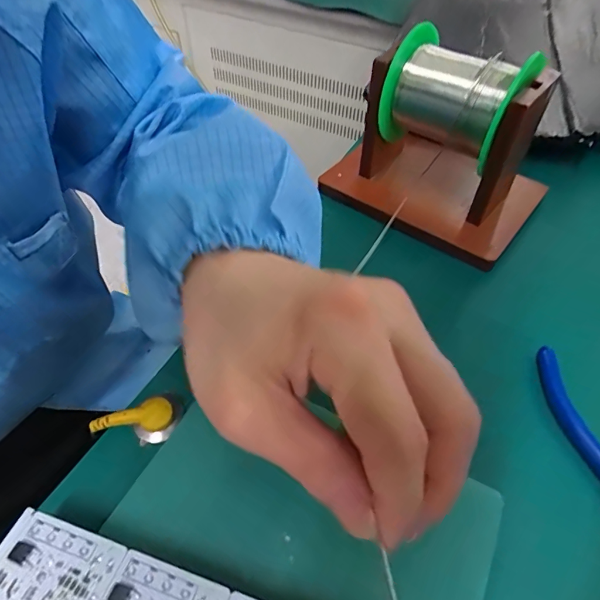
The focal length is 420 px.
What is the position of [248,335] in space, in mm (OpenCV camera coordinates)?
(-16, 11, 132)

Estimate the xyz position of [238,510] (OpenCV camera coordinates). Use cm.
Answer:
(-2.6, 9.0, 17.6)

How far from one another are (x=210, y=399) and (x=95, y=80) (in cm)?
21.0

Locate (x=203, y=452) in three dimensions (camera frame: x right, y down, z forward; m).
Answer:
(-0.044, 0.069, 0.188)

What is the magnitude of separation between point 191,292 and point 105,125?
17.4 cm

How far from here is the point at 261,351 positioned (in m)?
0.130

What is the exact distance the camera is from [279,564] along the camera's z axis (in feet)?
0.542

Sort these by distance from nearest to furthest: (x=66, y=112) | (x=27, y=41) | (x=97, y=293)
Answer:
(x=27, y=41) → (x=66, y=112) → (x=97, y=293)

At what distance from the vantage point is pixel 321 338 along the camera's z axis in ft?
0.390

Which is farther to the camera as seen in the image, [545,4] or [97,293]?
[545,4]

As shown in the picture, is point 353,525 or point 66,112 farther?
point 66,112

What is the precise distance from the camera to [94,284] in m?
0.325

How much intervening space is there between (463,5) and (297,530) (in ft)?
2.308

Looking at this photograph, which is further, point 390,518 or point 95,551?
point 95,551

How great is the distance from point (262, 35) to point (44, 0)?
792 millimetres

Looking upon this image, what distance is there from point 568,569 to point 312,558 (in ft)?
0.355

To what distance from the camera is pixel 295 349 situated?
12.4cm

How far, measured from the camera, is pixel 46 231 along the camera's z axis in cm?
25.7

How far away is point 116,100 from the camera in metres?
0.264

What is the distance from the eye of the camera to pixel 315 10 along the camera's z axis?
77.8cm

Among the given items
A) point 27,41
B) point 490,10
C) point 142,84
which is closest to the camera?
point 27,41

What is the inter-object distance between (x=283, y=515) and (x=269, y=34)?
3.021 feet

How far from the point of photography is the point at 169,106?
10.97 inches
